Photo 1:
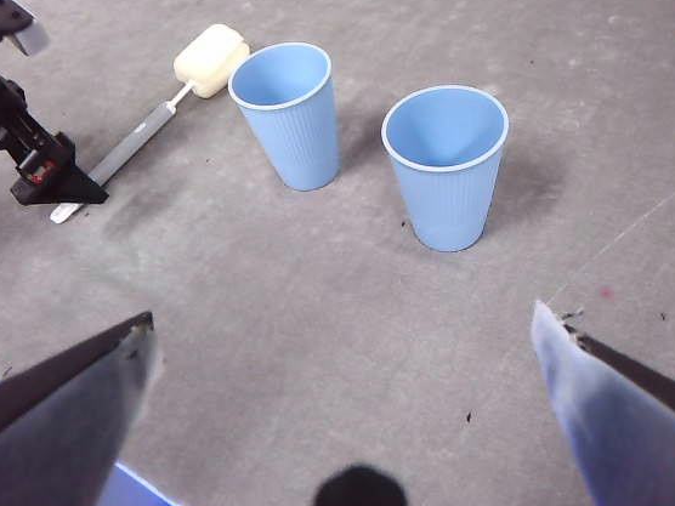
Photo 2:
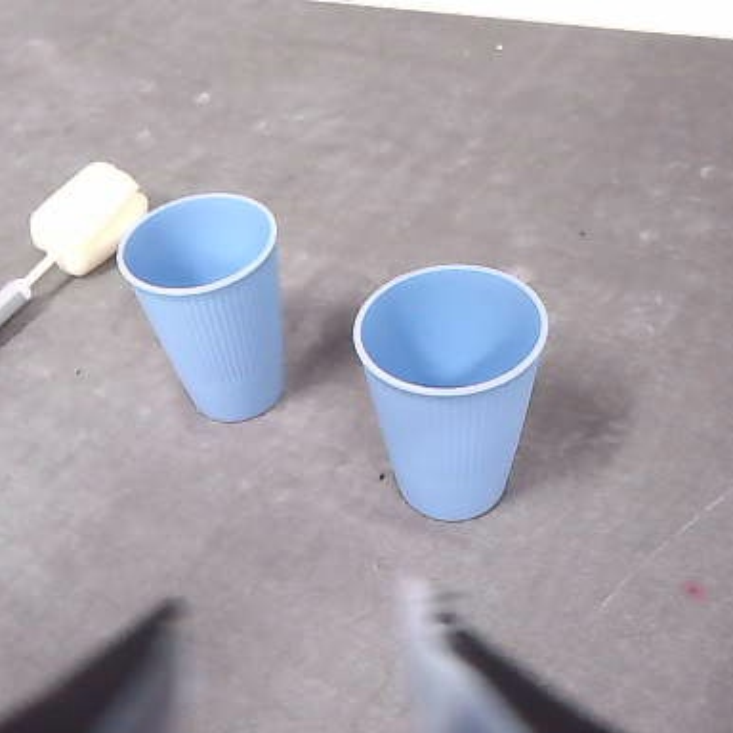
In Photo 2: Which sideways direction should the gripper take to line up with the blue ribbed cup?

left

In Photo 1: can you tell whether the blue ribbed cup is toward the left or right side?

right

